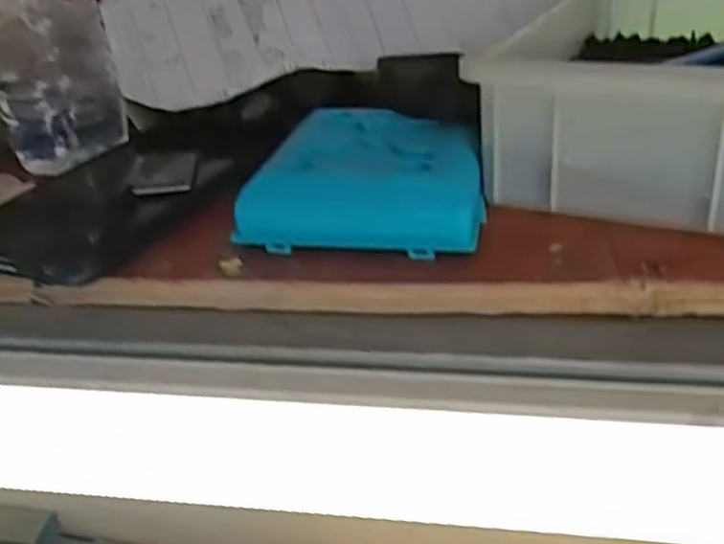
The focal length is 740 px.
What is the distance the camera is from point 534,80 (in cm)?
27.3

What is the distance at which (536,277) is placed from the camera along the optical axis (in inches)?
10.20

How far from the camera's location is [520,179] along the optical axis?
0.294m

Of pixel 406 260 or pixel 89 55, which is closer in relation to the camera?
pixel 406 260

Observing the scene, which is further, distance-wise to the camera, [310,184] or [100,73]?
[100,73]

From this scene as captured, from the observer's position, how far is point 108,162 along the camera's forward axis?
38.6 cm

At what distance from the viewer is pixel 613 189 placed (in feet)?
0.911

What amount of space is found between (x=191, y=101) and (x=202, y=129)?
0.139 feet

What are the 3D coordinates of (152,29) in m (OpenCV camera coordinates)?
(-0.115, -0.134, 0.408)

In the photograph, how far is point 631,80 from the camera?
26.0 centimetres

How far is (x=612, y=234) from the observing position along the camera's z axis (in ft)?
0.911

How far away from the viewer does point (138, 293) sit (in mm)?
280

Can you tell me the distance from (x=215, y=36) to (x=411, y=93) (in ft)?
0.404

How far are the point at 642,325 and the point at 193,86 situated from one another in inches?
10.00

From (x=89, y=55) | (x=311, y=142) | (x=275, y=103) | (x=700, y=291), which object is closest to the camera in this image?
(x=700, y=291)

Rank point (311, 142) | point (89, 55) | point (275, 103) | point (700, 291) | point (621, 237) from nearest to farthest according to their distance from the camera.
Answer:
point (700, 291) < point (621, 237) < point (311, 142) < point (89, 55) < point (275, 103)

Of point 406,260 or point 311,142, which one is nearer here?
point 406,260

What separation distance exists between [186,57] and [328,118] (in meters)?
0.101

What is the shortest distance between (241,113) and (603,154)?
0.225m

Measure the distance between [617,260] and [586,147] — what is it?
45 millimetres

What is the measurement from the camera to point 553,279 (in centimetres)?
25.7

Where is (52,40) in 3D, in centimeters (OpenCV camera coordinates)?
(-14.6, -10.9, 35.0)

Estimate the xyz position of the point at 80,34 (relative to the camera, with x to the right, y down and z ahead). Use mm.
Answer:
(-137, -116, 362)
